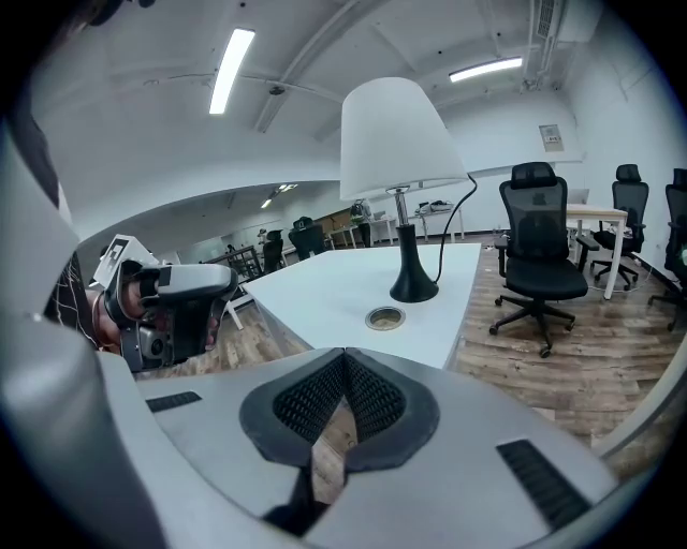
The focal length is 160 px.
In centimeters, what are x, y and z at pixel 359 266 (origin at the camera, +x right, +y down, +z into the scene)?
(5.0, -1.1, 60.7)

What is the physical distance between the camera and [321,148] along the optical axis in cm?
382.1

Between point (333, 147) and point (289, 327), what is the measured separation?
5.208 meters

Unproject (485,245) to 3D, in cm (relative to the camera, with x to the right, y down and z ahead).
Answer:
(267.9, -46.5, 252.0)

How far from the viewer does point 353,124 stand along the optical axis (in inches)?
7.87

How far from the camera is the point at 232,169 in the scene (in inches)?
103.75

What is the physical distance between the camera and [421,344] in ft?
0.635

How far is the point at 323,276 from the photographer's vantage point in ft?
1.944

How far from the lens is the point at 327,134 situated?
341.4cm

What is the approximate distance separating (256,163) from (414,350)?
164.82 inches

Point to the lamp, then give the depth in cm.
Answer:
[403, 139], 17.0 cm

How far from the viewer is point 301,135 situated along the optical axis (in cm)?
335.0

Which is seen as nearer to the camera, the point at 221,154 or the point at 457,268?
the point at 457,268

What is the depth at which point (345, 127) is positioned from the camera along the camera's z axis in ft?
0.710

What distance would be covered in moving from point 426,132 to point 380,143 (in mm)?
65

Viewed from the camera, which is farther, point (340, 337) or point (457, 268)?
point (457, 268)

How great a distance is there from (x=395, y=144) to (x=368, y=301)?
0.285 metres
